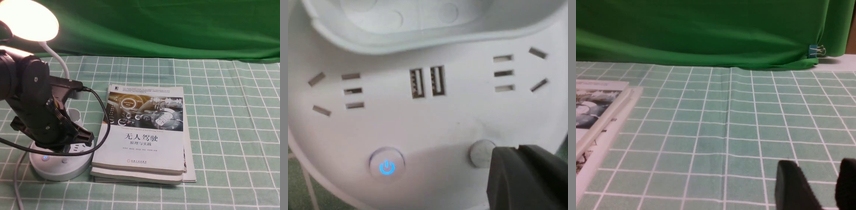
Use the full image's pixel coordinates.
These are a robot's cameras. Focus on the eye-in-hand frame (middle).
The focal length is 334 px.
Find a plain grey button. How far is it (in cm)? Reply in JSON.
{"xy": [480, 152], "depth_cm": 14.7}
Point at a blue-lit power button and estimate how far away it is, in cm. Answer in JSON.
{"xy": [386, 166], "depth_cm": 14.6}
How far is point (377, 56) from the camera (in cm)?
14.0
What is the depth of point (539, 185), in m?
0.093
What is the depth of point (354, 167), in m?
0.149
